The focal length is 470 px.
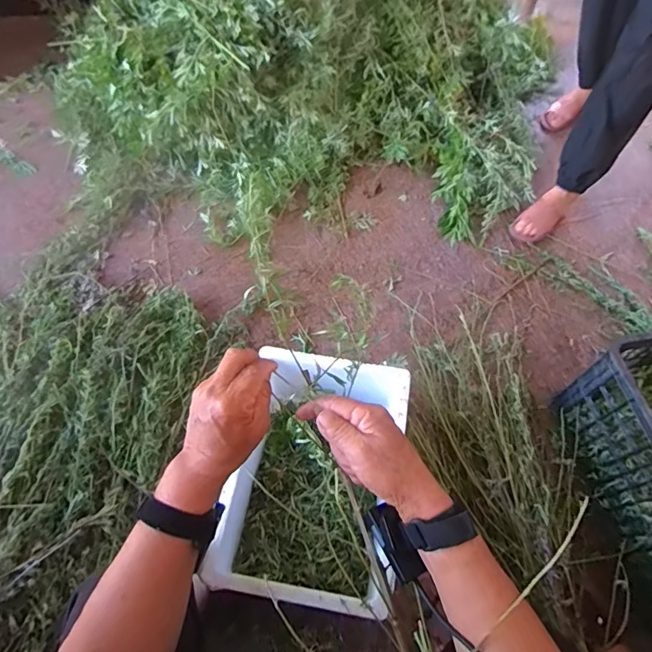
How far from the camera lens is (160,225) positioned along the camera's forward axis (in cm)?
128.4

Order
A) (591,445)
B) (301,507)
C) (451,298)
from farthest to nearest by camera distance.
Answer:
(451,298) → (591,445) → (301,507)

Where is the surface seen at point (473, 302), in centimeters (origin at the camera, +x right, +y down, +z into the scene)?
(37.6, -6.0, 118.5)

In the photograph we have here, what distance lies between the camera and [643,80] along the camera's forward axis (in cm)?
101.9

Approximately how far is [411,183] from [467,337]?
0.531 m

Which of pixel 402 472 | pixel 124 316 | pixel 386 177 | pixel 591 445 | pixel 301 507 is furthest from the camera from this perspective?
pixel 386 177

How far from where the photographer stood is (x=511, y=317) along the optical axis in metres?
1.175

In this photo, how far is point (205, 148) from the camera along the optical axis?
52.95 inches

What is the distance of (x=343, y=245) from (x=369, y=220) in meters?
0.122

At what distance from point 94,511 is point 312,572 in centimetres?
39.7

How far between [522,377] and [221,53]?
116.0 centimetres

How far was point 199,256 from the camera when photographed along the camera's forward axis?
4.047 ft

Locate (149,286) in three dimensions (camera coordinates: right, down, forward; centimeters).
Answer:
(-45.3, -10.1, 119.4)

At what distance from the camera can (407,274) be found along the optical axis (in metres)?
1.239

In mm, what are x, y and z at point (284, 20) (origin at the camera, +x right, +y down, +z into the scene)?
(-120, -882, 1344)

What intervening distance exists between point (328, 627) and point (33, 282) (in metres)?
1.038

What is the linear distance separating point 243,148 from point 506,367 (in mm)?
941

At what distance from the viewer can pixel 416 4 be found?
1.511 meters

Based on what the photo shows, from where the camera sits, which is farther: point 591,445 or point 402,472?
point 591,445

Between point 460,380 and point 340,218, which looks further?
point 340,218

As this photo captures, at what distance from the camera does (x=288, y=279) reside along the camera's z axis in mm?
1216

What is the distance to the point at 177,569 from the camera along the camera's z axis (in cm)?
41.2

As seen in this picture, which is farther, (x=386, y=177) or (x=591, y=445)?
(x=386, y=177)
